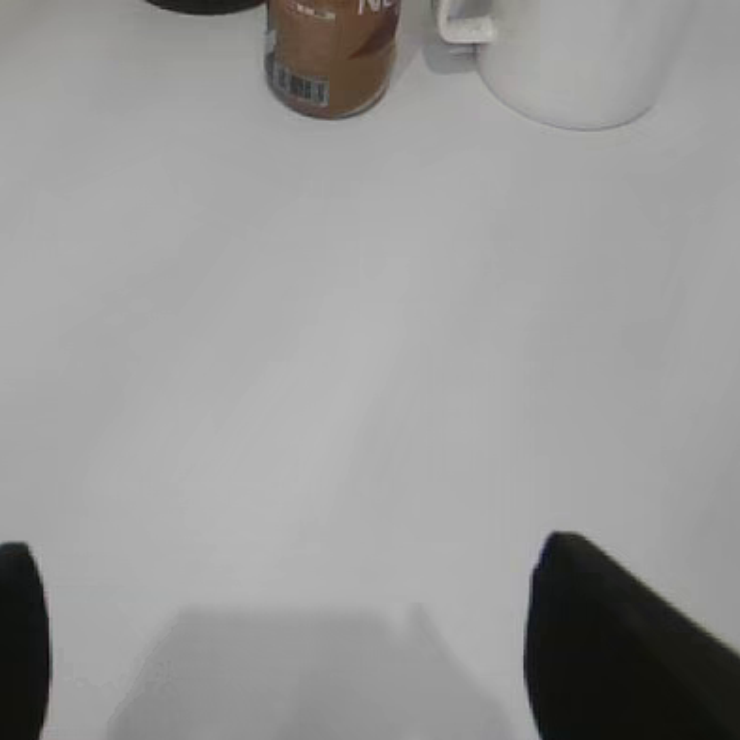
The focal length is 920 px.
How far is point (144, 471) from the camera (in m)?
0.292
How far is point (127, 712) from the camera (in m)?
0.252
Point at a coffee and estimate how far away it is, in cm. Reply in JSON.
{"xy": [330, 48], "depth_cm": 35.6}
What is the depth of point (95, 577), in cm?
27.2
